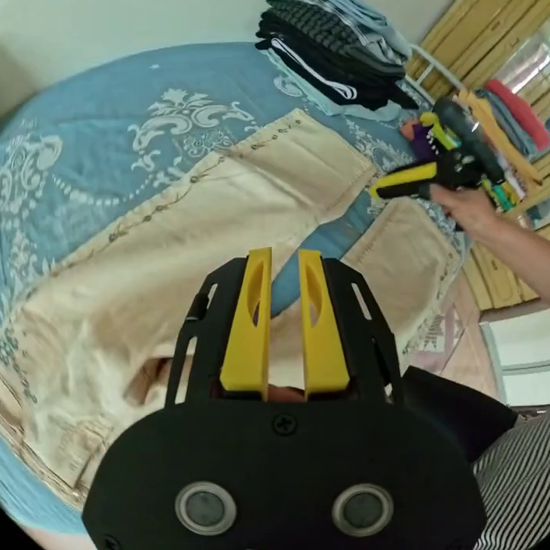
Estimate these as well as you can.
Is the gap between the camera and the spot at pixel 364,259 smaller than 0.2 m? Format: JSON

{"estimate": false}

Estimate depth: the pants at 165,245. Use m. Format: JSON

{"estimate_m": 0.338}

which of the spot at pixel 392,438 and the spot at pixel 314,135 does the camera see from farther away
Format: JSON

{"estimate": "spot at pixel 314,135"}

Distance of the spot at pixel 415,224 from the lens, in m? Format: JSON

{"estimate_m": 0.540}

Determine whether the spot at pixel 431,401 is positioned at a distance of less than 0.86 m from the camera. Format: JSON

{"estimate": true}

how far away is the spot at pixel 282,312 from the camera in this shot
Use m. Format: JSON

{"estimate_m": 0.367}

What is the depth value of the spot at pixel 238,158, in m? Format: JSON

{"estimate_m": 0.435}

